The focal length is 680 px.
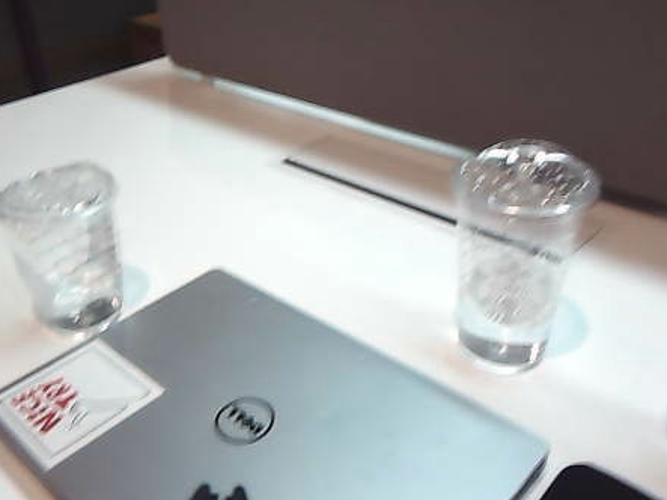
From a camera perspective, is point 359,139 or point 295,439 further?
point 359,139

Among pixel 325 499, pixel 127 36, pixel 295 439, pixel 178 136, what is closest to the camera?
pixel 325 499

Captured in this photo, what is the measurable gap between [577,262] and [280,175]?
35.4cm

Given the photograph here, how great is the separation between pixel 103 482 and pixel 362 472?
0.16 meters

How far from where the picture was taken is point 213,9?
3.367 ft

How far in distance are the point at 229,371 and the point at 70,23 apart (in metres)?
2.73

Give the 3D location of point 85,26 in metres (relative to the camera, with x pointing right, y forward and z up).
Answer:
(-1.056, 2.861, 0.952)

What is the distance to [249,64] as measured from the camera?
1027 millimetres

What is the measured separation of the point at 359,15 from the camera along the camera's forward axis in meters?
0.84

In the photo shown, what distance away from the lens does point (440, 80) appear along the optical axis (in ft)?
2.66

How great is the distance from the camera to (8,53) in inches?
104.70

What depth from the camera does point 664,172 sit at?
68.5 centimetres

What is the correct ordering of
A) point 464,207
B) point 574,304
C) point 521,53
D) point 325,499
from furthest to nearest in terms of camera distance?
1. point 521,53
2. point 574,304
3. point 464,207
4. point 325,499

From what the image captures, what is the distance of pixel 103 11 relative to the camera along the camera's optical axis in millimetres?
2907

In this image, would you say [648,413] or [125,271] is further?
[125,271]

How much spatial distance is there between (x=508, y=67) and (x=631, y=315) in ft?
0.99

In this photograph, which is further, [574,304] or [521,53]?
[521,53]

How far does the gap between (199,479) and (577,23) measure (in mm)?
540

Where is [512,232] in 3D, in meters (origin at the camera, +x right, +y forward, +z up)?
(0.116, 0.454, 0.011)

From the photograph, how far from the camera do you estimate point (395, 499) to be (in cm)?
40.3

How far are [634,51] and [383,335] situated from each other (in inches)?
13.94

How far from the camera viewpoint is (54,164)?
877 mm

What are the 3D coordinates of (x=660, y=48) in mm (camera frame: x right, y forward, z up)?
(290, 634, 179)
